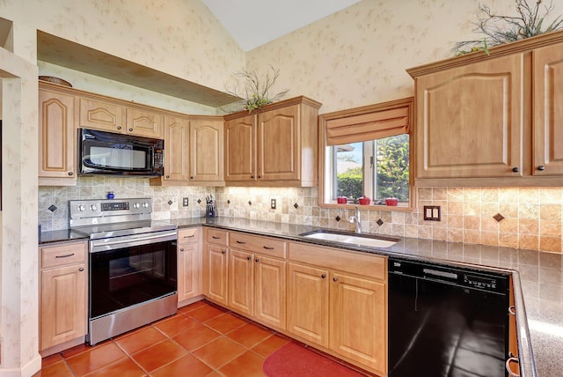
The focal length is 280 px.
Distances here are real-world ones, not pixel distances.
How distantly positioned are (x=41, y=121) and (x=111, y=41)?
0.91m

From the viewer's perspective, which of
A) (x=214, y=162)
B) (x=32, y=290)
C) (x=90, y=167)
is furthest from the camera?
(x=214, y=162)

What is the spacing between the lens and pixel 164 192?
3.52 metres

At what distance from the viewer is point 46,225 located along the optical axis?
2.61 m

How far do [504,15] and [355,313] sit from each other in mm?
2393

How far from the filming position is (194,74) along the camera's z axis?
3.17m

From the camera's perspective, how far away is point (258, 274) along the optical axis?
2680mm

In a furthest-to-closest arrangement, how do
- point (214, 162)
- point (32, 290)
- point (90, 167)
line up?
point (214, 162), point (90, 167), point (32, 290)

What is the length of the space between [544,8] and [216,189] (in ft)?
11.9

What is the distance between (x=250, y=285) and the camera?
2754 mm

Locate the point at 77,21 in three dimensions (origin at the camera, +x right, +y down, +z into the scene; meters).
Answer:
(-1.69, -1.39, 2.34)

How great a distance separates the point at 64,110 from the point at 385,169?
292 centimetres

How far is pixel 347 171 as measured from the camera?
292 cm

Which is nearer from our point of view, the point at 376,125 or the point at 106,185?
the point at 376,125

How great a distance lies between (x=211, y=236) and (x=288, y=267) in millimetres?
1104

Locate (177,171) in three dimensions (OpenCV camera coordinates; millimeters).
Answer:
(-1219, -201, 3291)

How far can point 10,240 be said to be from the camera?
199 centimetres

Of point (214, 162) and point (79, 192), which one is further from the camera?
point (214, 162)

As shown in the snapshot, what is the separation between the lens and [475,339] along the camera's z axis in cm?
156

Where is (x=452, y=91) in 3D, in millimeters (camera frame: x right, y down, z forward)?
(1137, -646, 1871)

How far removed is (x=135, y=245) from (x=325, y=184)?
1935 millimetres

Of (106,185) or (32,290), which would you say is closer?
(32,290)

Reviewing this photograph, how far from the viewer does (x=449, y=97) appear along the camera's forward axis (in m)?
1.88
